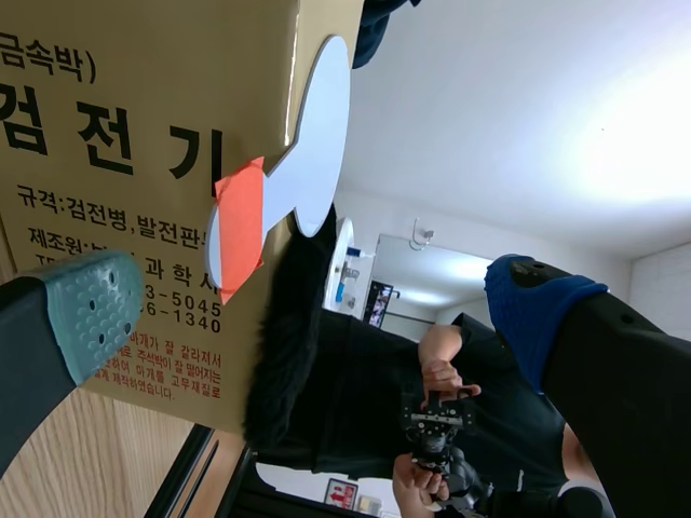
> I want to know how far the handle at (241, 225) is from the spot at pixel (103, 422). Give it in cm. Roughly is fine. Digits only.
23
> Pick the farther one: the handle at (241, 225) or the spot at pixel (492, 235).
spot at pixel (492, 235)
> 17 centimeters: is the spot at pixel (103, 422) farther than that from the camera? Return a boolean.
true
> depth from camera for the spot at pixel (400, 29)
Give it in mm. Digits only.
1279
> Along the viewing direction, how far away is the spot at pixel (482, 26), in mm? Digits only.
1190
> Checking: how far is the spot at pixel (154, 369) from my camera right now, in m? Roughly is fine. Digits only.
0.16
